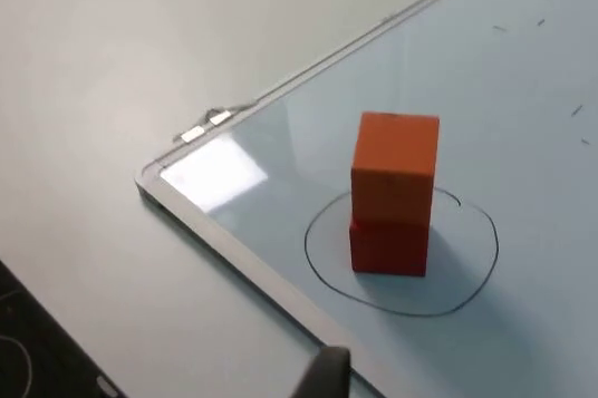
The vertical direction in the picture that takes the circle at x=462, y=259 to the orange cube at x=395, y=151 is up.
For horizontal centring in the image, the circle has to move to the left.
